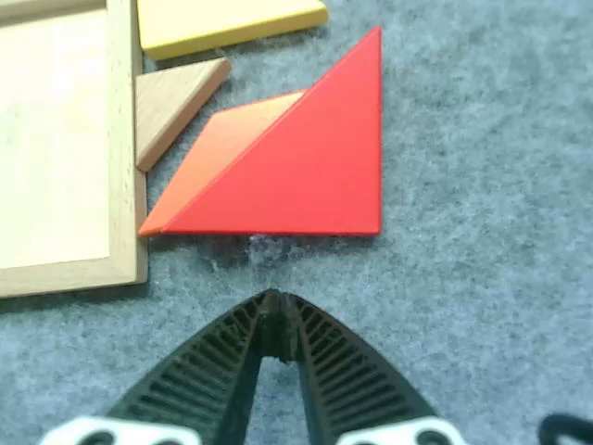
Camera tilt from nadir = 13 deg
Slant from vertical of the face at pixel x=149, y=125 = 87 deg
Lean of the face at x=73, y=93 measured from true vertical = 88 deg
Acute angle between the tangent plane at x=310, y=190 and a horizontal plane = 10 deg
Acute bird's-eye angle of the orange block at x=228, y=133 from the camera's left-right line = 45 deg
